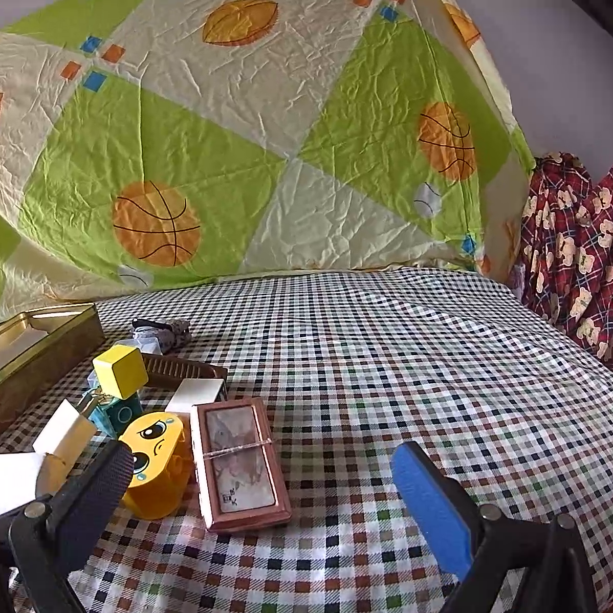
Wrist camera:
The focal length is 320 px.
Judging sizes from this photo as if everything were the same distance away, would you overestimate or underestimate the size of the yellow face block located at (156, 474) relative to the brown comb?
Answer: overestimate
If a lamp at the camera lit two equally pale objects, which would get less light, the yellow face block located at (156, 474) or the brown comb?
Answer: the brown comb
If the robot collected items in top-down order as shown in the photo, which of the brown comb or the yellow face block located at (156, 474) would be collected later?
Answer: the yellow face block
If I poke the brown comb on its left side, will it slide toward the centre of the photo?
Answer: yes
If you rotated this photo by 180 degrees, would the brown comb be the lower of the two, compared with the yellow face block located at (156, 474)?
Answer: yes
